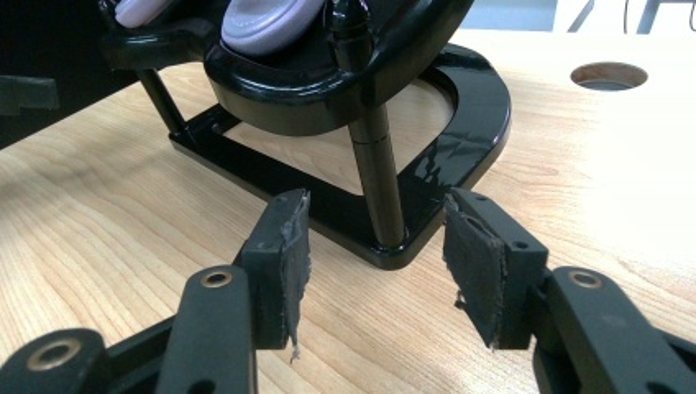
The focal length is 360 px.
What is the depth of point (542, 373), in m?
0.064
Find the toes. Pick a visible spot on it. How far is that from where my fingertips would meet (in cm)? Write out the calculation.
Where the fingertips would meet: at (375, 217), depth ≈ 11.2 cm
Toes: at (263, 20), depth ≈ 14.9 cm
Ahead = object depth - fingertip depth = 14.9 - 11.2 = 3.7 cm
Right of the fingertips ≈ -4.4 cm
Down from the fingertips ≈ -8.0 cm
Straight-line distance = √(ahead² + right² + down²) = √(3.7² + (-4.4)² + (-8.0)²) = 9.9 cm
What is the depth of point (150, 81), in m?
0.297
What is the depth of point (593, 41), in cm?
32.0
